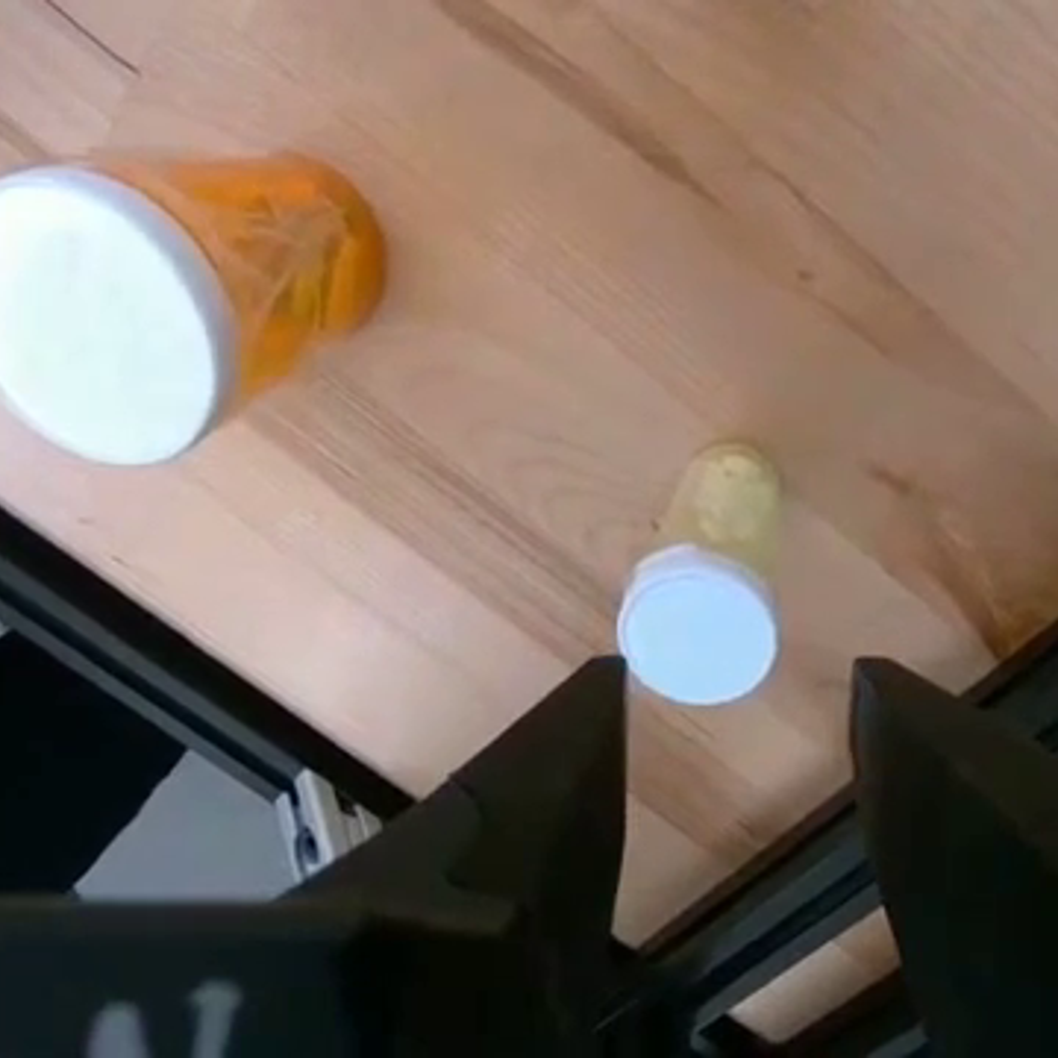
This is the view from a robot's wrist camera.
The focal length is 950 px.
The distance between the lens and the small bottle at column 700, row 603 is 14.9 cm.
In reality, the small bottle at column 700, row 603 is 2.1 cm wide.
